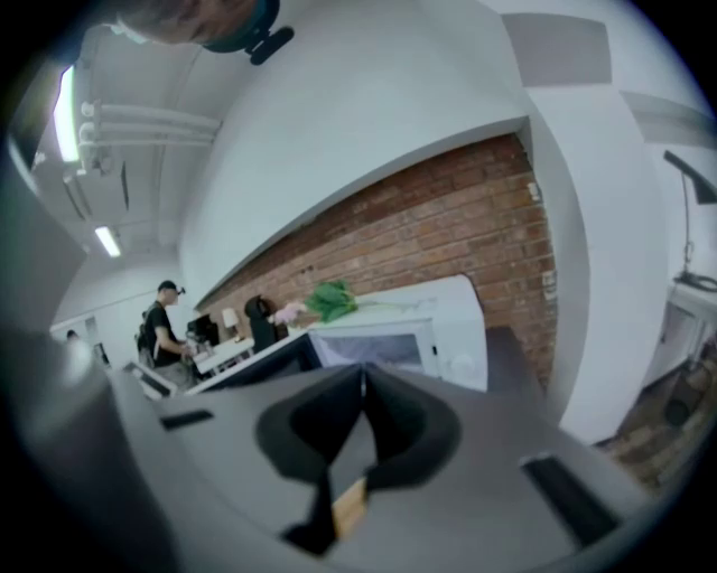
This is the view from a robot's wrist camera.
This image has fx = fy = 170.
* **pixel (251, 363) z-depth (inches):** 12.5
* **pixel (490, 205) camera distance (inches):** 18.0
* **pixel (480, 326) z distance from camera (inches):** 8.6
